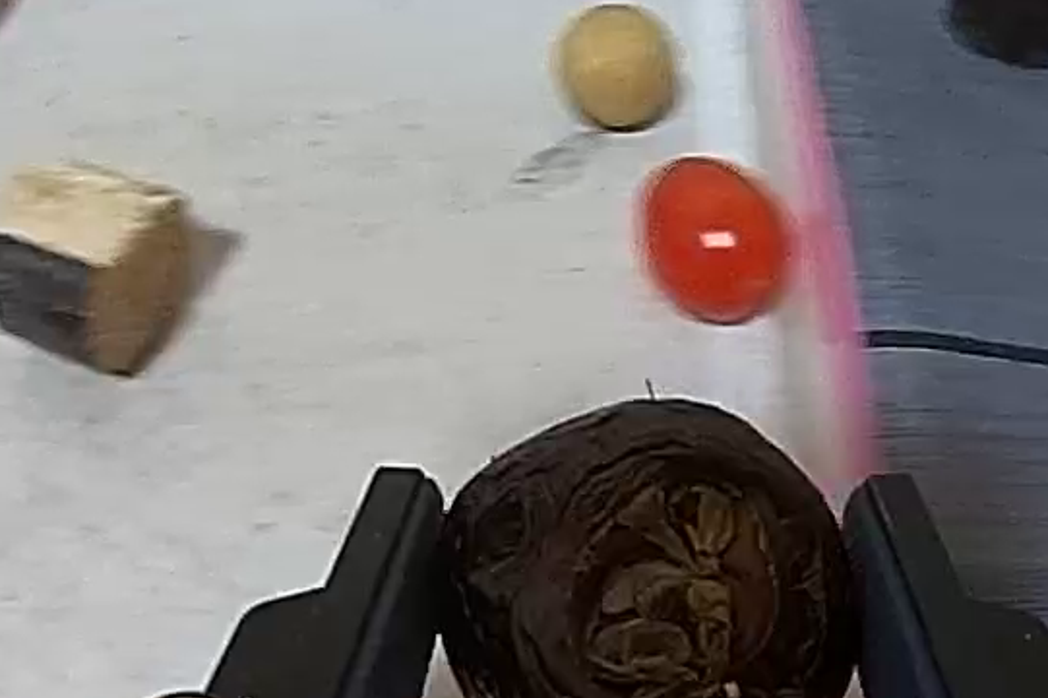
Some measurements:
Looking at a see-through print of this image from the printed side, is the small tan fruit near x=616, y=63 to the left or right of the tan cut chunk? right
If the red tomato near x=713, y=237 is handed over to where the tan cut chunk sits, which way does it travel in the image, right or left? left
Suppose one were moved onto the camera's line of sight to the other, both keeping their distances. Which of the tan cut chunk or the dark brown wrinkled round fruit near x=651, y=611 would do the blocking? the dark brown wrinkled round fruit
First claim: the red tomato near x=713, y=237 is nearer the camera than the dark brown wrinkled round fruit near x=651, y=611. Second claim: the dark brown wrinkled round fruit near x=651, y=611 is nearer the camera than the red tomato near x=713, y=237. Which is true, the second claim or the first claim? the second claim
